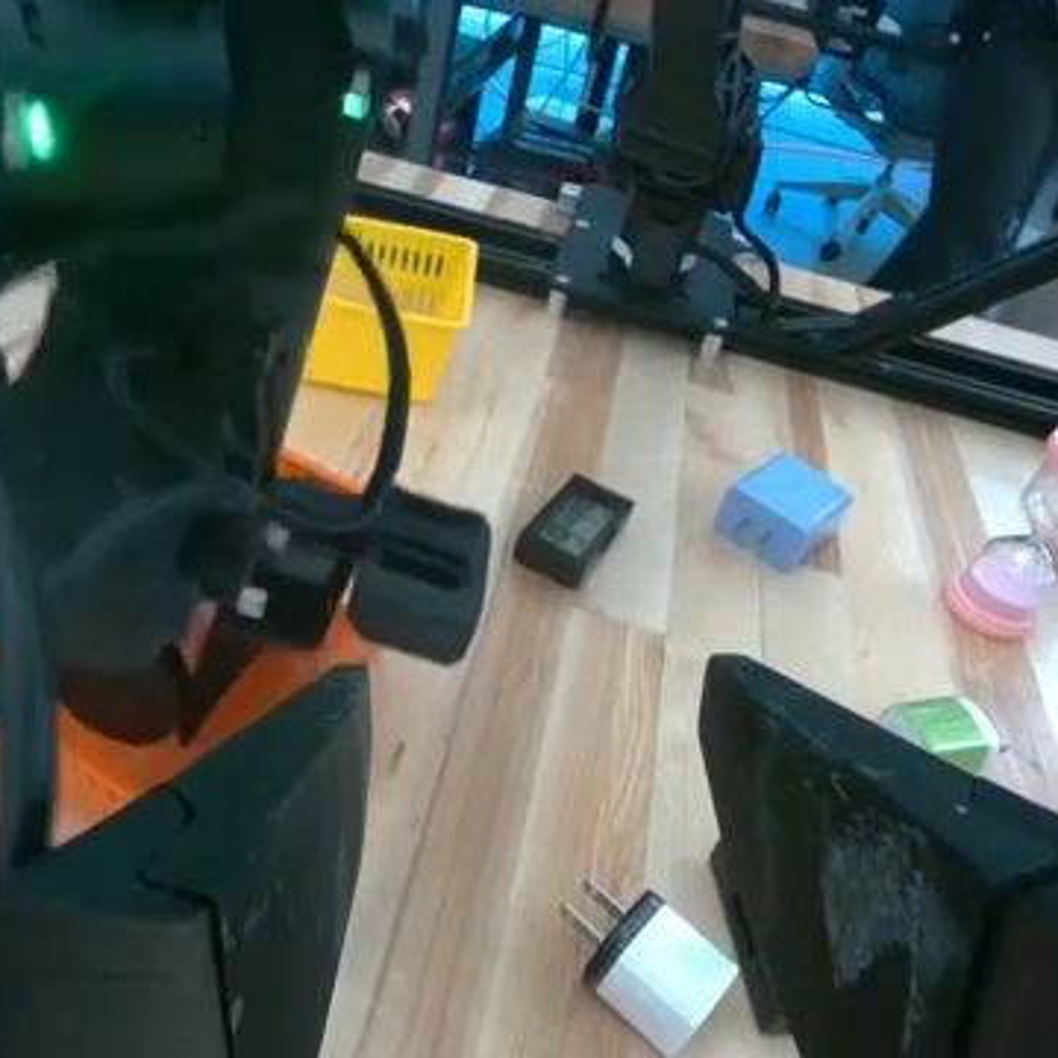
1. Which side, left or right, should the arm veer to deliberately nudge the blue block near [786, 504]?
Right
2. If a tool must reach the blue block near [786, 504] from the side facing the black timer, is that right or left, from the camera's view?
Left
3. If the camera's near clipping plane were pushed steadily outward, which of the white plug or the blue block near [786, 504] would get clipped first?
The white plug
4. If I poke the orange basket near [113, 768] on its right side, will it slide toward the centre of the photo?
No
